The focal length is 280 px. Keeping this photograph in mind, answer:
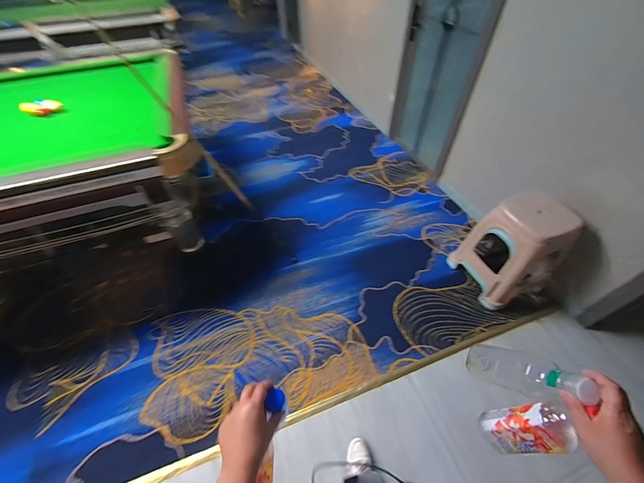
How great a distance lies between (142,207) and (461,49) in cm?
213.9

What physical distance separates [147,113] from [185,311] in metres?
1.121

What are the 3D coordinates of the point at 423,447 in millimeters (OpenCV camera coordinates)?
(420, 852, 1140)

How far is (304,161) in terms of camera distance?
8.368 feet

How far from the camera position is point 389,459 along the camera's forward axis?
3.680 ft

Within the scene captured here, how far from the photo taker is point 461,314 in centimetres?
153.0

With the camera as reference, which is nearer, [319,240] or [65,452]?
[65,452]

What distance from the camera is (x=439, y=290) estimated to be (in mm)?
1633

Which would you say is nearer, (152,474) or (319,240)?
(152,474)

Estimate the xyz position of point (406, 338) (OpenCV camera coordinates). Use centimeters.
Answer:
(44.4, 51.0, 144.7)

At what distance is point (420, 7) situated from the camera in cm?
193.3

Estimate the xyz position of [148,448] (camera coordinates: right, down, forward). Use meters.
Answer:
(-0.751, 0.895, 1.190)

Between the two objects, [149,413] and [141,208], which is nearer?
[149,413]

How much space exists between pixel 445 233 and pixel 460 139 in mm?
653

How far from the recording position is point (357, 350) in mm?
1408

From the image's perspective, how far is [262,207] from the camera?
194.4cm

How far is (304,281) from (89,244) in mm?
1295

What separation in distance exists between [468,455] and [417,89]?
2.321 meters

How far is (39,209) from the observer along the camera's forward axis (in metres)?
1.356

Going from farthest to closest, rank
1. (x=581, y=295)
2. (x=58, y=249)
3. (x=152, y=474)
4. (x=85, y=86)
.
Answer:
1. (x=85, y=86)
2. (x=58, y=249)
3. (x=581, y=295)
4. (x=152, y=474)

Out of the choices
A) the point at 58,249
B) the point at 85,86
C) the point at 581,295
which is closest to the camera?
the point at 581,295

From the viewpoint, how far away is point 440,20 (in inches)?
69.88

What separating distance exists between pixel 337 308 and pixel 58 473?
139.7 cm
